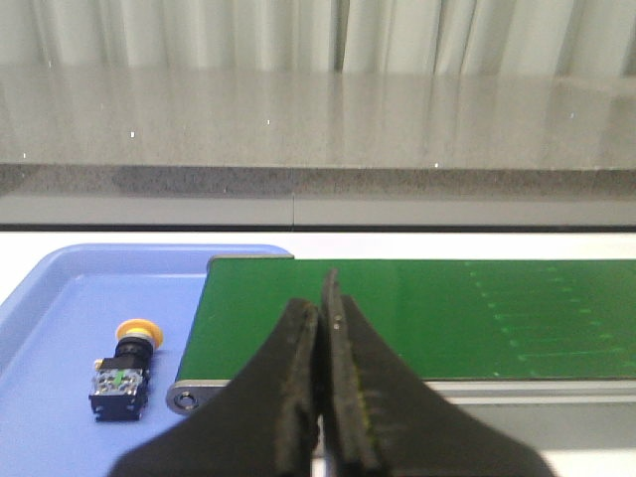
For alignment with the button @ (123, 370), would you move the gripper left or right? left
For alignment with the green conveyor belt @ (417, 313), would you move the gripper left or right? right
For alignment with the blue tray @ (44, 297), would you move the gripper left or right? left
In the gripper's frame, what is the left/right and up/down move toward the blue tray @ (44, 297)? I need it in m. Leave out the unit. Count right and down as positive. (-0.258, 0.165)
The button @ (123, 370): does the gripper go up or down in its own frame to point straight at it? down
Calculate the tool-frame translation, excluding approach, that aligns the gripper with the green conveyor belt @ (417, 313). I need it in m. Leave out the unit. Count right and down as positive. (0.081, 0.132)
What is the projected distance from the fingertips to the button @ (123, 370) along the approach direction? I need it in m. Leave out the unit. 0.213
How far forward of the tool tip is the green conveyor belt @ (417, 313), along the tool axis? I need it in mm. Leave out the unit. 236
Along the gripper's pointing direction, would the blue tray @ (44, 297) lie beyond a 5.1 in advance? yes
